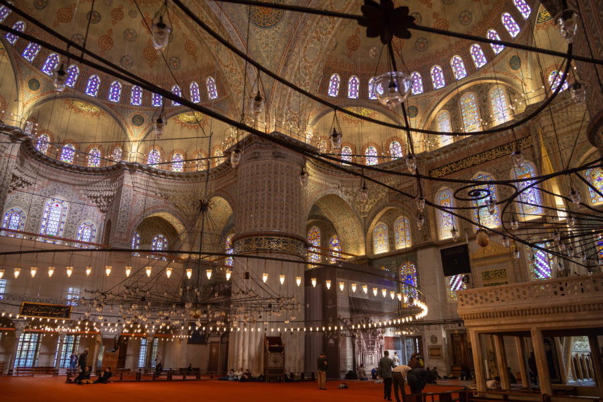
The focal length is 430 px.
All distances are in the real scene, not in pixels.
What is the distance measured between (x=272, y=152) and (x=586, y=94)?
11768 millimetres

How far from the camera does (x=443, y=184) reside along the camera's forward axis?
1853 centimetres

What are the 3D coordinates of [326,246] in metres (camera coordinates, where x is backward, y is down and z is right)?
(-22.23, 2.40, 1.31)

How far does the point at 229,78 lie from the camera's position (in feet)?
61.5

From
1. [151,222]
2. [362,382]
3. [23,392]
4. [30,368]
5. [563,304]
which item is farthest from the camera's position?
[151,222]

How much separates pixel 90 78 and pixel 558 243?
66.0ft

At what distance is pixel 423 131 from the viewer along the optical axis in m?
4.87

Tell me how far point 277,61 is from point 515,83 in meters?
9.42

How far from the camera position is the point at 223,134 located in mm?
21672

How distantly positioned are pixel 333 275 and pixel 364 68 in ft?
33.0

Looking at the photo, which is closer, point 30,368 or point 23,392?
point 23,392

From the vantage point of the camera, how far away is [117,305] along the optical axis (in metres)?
17.9

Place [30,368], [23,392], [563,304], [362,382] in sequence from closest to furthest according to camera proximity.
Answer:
[563,304] → [23,392] → [362,382] → [30,368]

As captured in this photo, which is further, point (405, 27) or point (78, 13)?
point (78, 13)

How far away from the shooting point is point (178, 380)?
607 inches

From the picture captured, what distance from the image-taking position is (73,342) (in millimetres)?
19734

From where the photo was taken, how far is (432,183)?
19000 millimetres

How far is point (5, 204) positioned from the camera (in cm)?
1694

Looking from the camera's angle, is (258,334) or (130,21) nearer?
(258,334)

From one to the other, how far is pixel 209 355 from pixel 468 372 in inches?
449

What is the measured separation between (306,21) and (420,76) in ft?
20.2

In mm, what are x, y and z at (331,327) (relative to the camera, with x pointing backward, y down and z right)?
(-15922, 4726, 1141)

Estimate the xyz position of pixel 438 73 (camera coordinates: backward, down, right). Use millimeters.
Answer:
(-19453, -5835, 6264)
